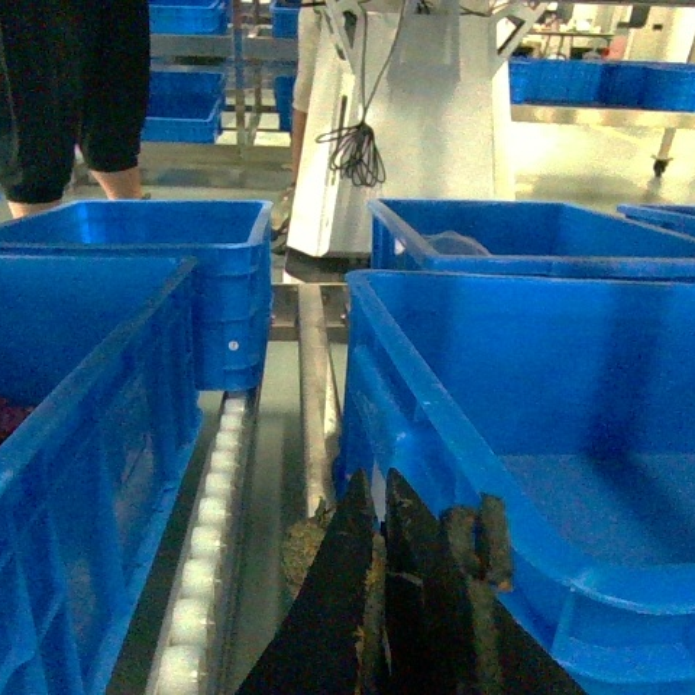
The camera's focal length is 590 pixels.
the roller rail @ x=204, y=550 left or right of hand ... left
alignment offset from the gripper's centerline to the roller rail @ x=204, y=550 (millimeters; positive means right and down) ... (-96, 260)
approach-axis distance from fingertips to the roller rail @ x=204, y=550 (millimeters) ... 218
